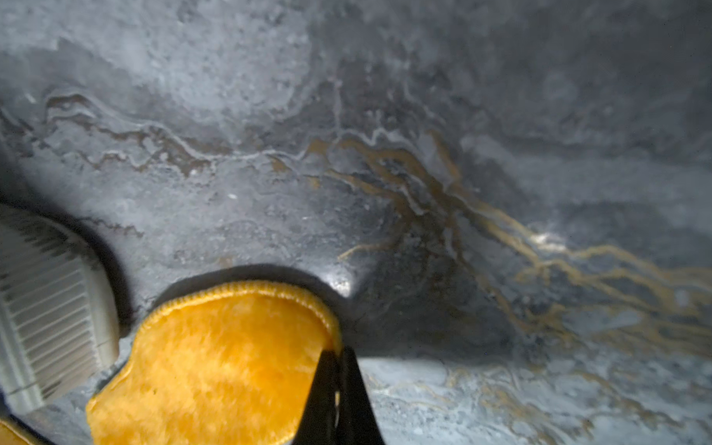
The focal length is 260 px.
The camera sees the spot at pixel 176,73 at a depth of 79 mm.
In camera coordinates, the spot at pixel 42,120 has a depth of 100 mm.
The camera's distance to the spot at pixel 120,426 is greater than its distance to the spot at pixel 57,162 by 43 mm.
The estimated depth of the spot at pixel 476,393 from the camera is 93 mm.
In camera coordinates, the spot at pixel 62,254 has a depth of 107 mm.
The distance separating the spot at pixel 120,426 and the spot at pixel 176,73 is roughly 192 mm.
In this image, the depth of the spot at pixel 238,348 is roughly 104 mm.
